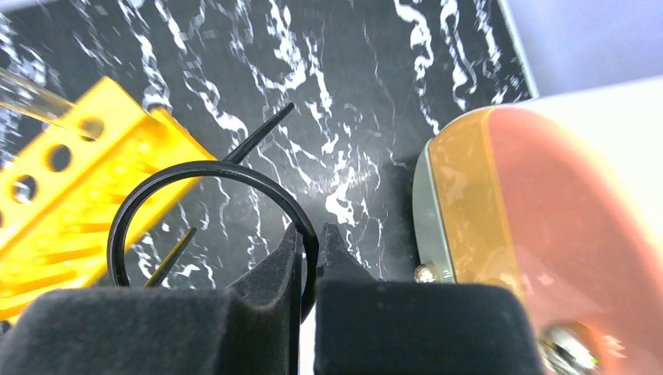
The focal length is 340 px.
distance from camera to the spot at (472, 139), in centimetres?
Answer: The spot at (472, 139) sits about 19 cm away.
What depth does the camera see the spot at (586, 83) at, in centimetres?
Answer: I'd say 34 cm.
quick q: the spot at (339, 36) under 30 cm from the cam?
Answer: no
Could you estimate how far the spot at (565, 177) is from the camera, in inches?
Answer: 5 in from the camera.
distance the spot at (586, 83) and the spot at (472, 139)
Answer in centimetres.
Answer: The distance is about 24 cm.
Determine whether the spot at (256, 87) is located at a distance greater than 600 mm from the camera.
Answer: no
